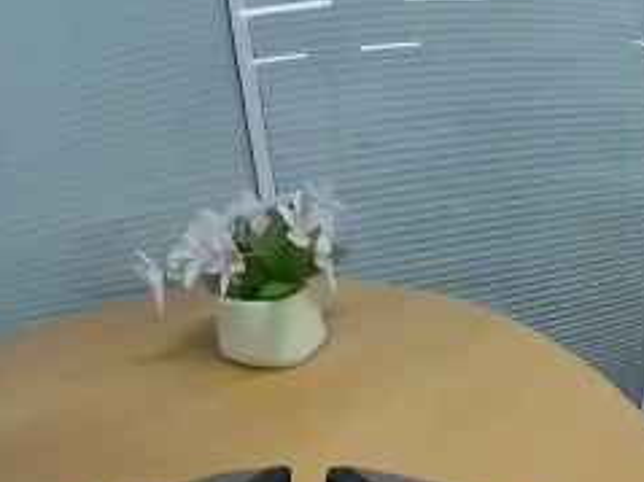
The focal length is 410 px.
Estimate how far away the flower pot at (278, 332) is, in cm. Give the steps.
Actual size ≈ 11.8 cm
Edge pixels: (220, 335), (324, 325)
Size in the image = √((324 − 220)² + (335 − 325)²) = 104 px
Distance = focal length × actual size ÷ size in the image = 410 × 11.8 ÷ 104 = 46.5 cm
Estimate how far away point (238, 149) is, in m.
0.795
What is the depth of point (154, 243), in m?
0.825
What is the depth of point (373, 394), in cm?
36.4
